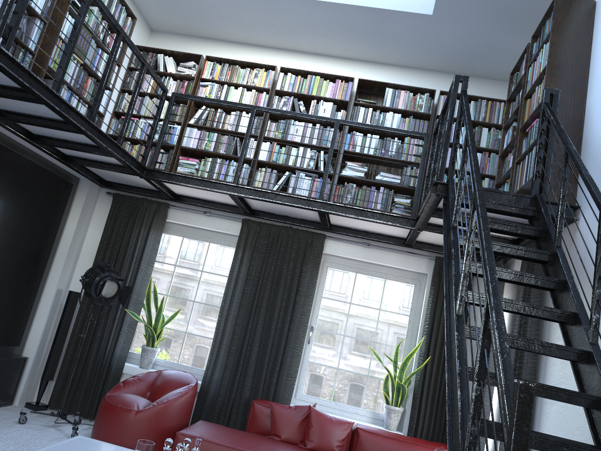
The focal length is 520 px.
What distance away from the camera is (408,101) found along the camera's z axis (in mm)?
5685

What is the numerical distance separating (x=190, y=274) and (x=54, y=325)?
1541 millimetres

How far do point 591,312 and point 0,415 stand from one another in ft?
16.4

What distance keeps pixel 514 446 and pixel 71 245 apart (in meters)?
5.38

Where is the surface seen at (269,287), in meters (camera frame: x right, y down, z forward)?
(-0.33, 0.87, 5.46)

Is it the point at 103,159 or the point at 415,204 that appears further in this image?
the point at 103,159

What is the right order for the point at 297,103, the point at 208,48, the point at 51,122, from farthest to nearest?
the point at 208,48 > the point at 297,103 > the point at 51,122

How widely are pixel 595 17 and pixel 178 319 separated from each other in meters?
4.79

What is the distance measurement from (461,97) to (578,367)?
2.05 metres

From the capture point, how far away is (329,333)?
5538mm

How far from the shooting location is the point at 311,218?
5.53 m

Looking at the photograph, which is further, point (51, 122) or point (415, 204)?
point (415, 204)

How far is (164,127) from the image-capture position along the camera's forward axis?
515 cm

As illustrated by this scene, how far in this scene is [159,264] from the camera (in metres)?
5.92

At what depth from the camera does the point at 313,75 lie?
5.94m

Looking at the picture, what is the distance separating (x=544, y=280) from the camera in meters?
2.67

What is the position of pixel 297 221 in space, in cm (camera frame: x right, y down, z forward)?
(-3, 19, 568)

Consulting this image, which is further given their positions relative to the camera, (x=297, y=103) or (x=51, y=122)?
(x=297, y=103)

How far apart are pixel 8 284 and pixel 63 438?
154cm

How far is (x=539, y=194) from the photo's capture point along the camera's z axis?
3.38 meters

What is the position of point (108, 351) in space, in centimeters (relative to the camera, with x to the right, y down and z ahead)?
(-201, 154, 547)

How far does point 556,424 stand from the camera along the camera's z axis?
314cm

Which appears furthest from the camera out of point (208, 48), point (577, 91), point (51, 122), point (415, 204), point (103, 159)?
point (208, 48)
